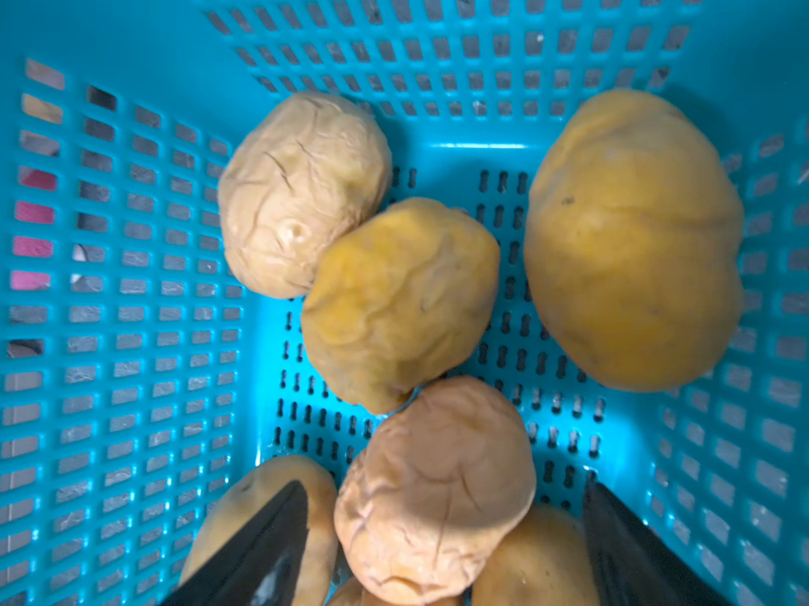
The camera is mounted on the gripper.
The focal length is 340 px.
- Seen through the front of a slide of this image, which side holds the potato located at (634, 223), left or right?
= right
- If the potato were pushed a little toward the left edge of the frame, would it get farther from the centre?
= no
